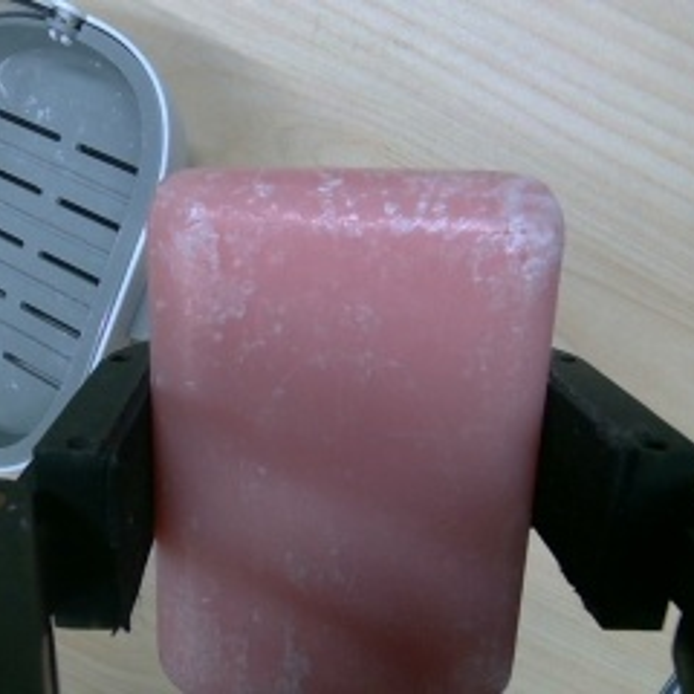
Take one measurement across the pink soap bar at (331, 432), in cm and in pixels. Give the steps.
Actual size ≈ 4.8 cm
Opposite edges: (157, 432), (536, 432)
Size in pixels = 536 - 157 = 379 px
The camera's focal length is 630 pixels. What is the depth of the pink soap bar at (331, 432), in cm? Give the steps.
Depth = focal length × actual size / size in pixels = 630 × 4.8 / 379 = 8.0 cm
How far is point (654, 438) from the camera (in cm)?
7.1
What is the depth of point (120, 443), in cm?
7.3
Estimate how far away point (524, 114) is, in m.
0.211
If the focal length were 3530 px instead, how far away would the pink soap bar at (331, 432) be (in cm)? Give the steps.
Depth = focal length × actual size / size in pixels = 3530 × 4.8 / 379 = 44.7 cm
